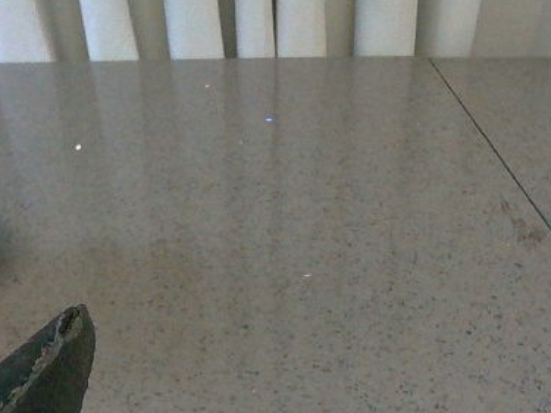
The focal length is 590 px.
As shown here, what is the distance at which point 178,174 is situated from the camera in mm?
494

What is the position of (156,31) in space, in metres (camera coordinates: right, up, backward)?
(-0.155, 0.228, -0.752)

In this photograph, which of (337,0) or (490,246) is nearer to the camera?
(490,246)

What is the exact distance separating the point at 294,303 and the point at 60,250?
6.63 inches

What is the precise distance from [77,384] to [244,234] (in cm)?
32.3

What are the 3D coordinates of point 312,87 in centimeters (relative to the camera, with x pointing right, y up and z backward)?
(4.2, 13.7, -66.8)

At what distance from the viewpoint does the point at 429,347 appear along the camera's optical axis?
0.320 m

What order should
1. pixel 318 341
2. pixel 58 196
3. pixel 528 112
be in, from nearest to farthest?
pixel 318 341 → pixel 58 196 → pixel 528 112

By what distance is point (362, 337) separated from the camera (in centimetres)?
32.7

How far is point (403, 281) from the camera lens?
0.368 metres

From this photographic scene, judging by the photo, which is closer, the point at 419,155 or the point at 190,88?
the point at 419,155

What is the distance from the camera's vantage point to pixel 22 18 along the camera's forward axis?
0.715 metres

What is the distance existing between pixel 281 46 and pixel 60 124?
0.308 meters

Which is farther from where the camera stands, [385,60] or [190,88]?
[385,60]

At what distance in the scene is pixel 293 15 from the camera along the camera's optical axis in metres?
0.727

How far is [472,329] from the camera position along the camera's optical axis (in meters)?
0.332

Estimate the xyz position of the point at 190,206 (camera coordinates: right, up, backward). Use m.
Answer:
(-0.066, 0.000, -0.449)

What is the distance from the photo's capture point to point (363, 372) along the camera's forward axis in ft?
1.002

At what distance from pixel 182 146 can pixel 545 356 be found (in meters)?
0.348

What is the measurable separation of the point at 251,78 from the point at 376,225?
1.096 feet

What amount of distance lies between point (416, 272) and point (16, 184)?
0.328 metres

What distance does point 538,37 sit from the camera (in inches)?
30.17

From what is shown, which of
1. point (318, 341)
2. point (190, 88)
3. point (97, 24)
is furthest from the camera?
point (97, 24)
